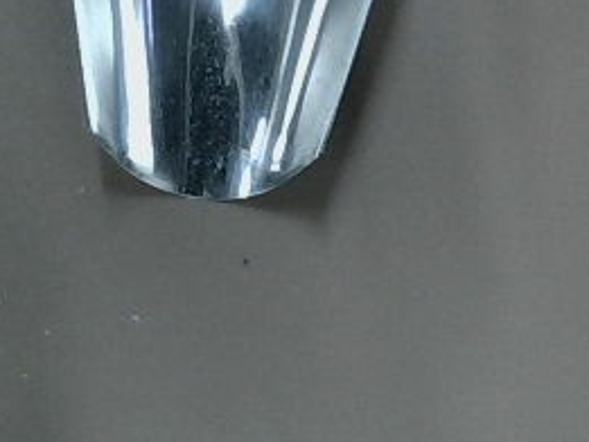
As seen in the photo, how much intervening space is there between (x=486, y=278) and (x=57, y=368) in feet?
0.44

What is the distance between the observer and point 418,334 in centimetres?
32.0

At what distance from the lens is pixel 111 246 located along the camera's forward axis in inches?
12.42

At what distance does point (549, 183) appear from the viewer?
1.079 ft

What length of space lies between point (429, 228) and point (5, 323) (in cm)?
13.2

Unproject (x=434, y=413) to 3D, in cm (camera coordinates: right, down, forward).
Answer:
(4.2, 5.9, 31.7)

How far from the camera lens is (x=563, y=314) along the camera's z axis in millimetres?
324

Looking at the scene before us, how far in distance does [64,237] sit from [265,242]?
0.06m

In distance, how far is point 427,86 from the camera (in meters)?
0.33

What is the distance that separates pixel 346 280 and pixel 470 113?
6.4 centimetres

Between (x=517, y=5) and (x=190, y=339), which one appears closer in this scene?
(x=190, y=339)

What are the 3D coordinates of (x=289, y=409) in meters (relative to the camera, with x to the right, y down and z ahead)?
(-0.001, 0.057, 0.314)

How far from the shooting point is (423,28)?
1.090 ft

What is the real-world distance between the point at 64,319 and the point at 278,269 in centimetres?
6.7

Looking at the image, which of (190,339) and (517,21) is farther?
(517,21)

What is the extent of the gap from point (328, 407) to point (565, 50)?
0.429 feet

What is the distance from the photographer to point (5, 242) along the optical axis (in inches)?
12.32

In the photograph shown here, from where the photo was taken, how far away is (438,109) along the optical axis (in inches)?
12.95

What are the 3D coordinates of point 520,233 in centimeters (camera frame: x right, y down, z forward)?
(6.8, 0.4, 32.6)

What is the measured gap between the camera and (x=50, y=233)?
0.31m
